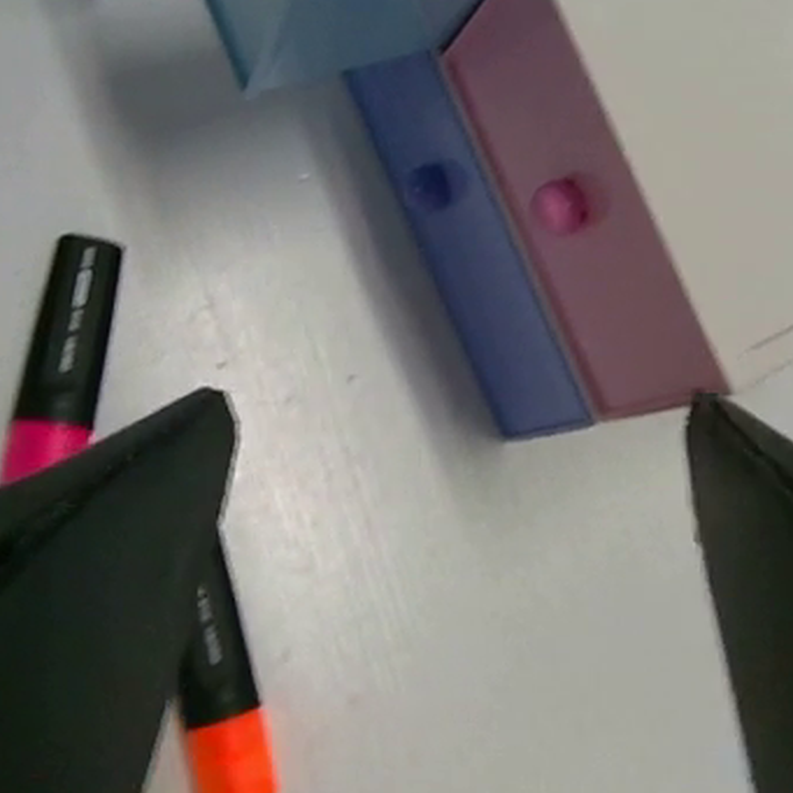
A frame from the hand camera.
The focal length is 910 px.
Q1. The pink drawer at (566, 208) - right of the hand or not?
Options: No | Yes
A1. Yes

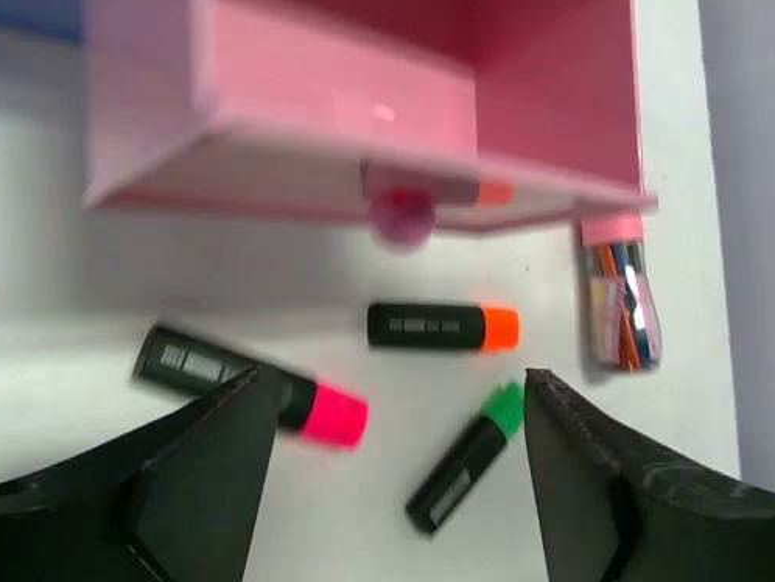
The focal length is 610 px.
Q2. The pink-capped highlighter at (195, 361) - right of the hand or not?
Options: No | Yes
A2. No

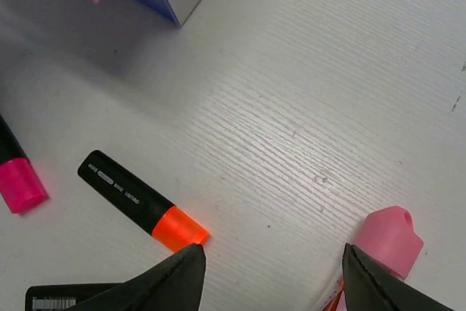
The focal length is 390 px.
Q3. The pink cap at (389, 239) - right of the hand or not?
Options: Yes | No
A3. Yes

